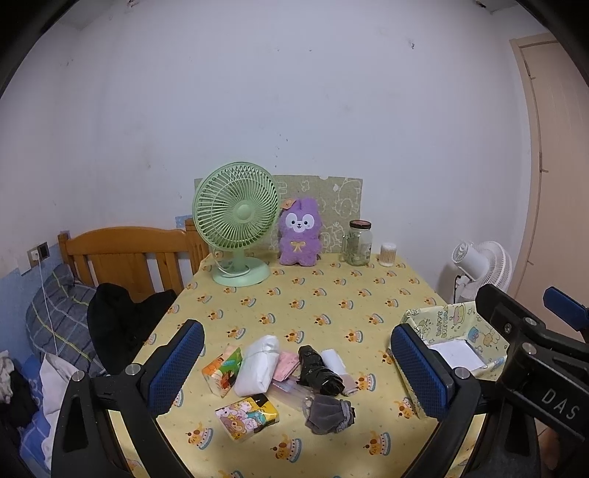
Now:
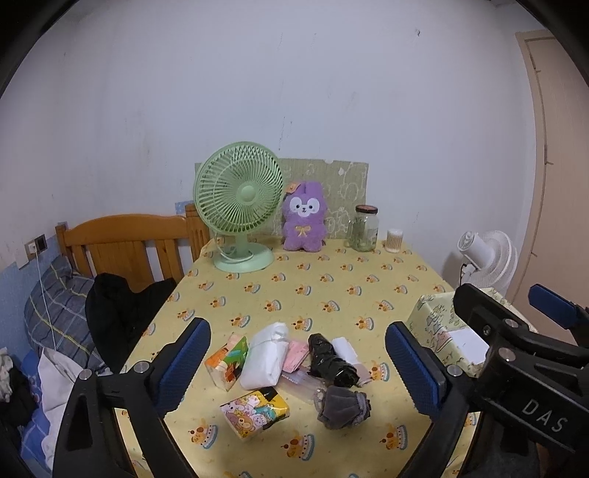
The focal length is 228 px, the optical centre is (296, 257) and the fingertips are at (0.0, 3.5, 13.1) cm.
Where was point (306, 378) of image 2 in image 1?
[296, 387]
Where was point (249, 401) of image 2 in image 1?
[242, 407]
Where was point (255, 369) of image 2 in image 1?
[248, 377]
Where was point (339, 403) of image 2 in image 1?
[325, 410]
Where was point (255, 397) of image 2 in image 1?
[247, 403]
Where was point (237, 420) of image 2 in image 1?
[230, 423]
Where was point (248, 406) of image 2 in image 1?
[241, 411]
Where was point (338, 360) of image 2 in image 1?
[325, 371]
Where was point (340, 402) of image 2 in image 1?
[325, 409]
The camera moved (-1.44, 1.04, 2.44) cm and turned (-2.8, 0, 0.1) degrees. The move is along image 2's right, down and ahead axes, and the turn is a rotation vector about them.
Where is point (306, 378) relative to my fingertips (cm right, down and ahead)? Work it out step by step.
Match in image 1: (296, 387)
Lens distortion: too large to triangulate
Estimated depth: about 27.4 cm
Right of the camera: about 1.3 cm
Down from the camera: about 16.3 cm
From the fingertips = (right, down, depth) - fingertips = (1.3, 16.3, 27.4) - (0.0, 3.5, 13.1) = (1.3, 12.8, 14.3) cm
Would closing now pinch that exact spot? no
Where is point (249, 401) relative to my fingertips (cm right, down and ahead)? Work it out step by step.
Match in image 1: (242, 407)
Lens distortion: too large to triangulate
Estimated depth: about 23.3 cm
Right of the camera: about -5.8 cm
Down from the camera: about 17.7 cm
From the fingertips = (right, down, depth) - fingertips = (-5.8, 17.7, 23.3) - (0.0, 3.5, 13.1) = (-5.8, 14.2, 10.2) cm
Would closing now pinch that exact spot? no
